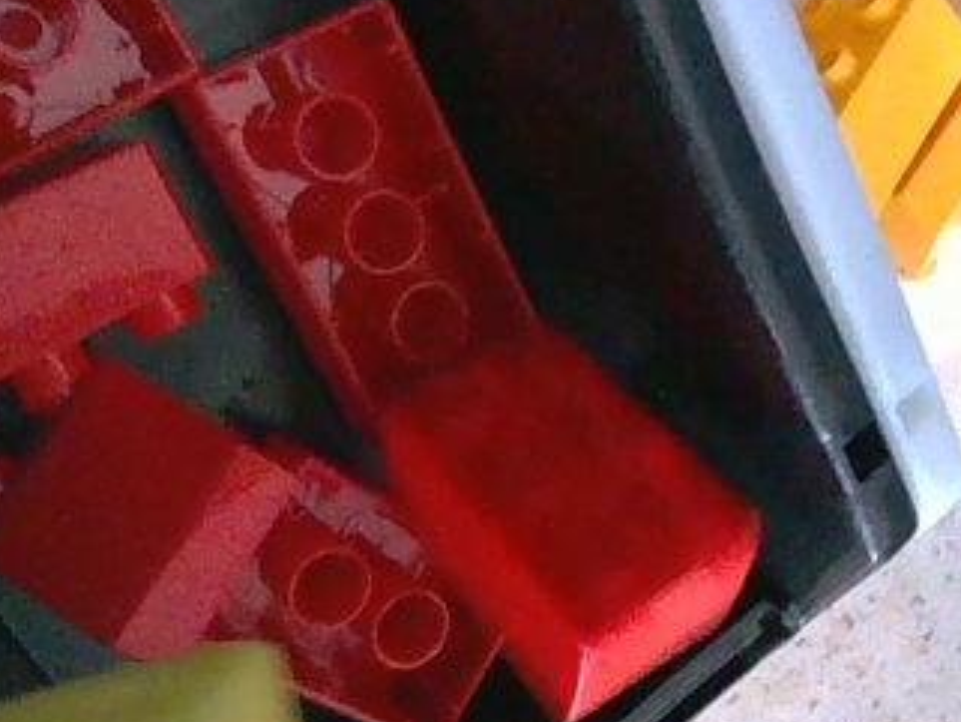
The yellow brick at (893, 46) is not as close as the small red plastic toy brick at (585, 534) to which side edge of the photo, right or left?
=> left
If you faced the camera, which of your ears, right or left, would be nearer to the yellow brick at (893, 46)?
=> left
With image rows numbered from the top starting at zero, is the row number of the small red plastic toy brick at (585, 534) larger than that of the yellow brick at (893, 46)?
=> yes
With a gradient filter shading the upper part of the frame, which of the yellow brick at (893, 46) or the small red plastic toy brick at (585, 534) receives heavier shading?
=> the yellow brick
